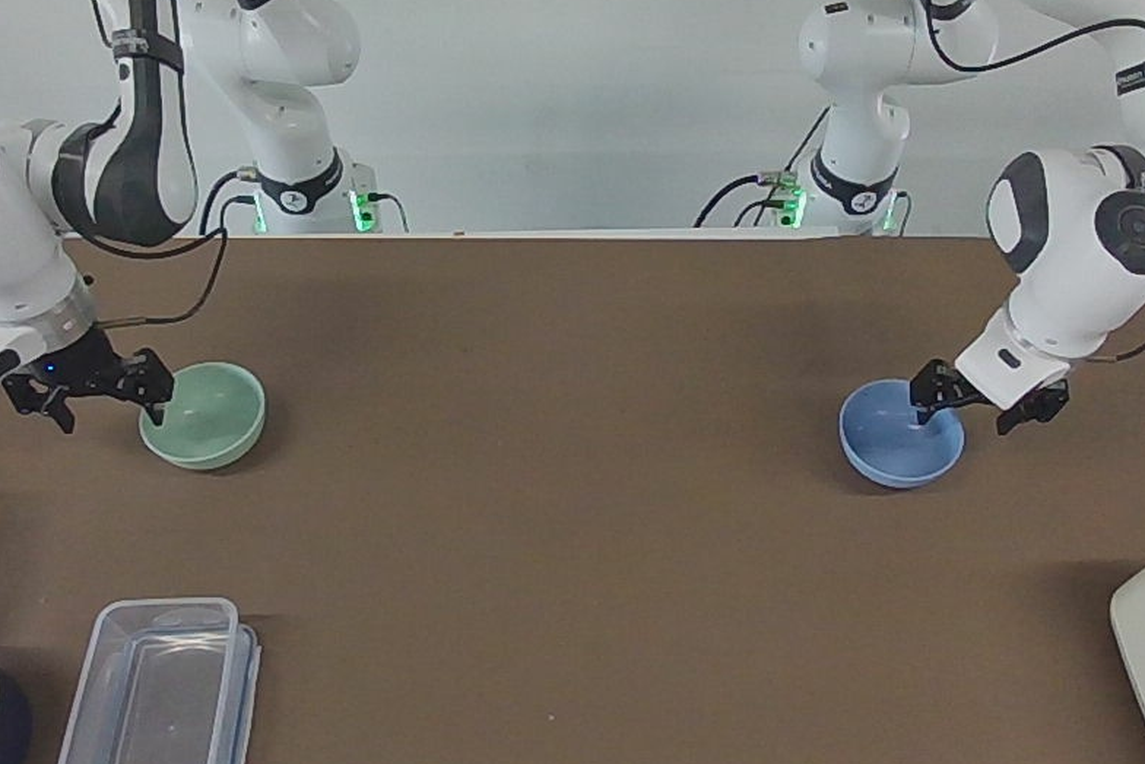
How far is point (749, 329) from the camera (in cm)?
116.1
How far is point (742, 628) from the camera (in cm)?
92.3
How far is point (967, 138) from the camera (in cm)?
190.7
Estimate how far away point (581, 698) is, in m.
0.88
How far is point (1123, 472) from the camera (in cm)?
104.5
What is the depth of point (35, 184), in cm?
75.2
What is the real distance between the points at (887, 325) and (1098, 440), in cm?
28.1
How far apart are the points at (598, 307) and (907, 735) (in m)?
0.62
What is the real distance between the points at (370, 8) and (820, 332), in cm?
103.9
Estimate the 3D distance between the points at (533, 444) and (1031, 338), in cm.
53.1
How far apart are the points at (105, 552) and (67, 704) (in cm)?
16.0
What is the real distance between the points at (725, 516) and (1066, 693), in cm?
37.6
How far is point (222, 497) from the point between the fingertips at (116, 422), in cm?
13.6
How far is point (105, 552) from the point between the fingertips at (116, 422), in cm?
13.9
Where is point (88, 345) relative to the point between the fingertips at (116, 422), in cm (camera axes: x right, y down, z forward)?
4.2, -7.4, -13.2
